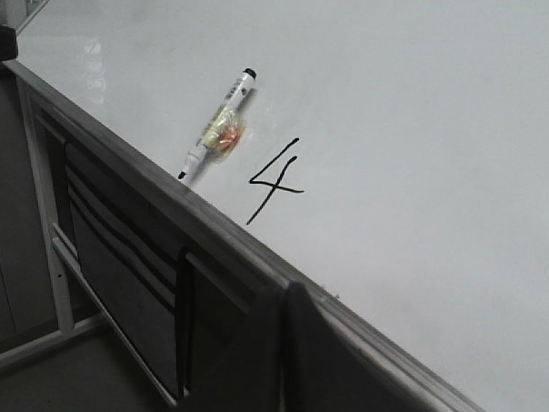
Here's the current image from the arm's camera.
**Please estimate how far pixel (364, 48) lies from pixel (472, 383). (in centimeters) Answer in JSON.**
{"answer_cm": 29.0}

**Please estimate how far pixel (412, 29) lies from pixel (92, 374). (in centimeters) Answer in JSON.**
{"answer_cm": 120.1}

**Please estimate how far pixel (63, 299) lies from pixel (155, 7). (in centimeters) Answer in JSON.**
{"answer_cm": 90.5}

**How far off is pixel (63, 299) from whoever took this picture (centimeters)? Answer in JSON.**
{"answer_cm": 123.8}

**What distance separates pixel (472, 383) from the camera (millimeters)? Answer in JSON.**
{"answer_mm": 260}

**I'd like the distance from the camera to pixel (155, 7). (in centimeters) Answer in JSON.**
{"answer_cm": 63.0}

